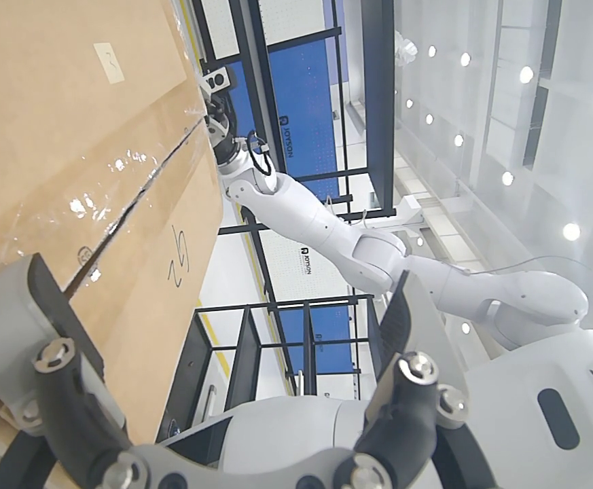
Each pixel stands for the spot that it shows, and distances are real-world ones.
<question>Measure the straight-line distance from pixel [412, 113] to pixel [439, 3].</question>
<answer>152 cm</answer>
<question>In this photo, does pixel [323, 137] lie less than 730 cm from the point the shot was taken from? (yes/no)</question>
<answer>yes</answer>
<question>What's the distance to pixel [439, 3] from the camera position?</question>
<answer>497 cm</answer>
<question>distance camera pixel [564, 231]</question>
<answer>436 cm</answer>
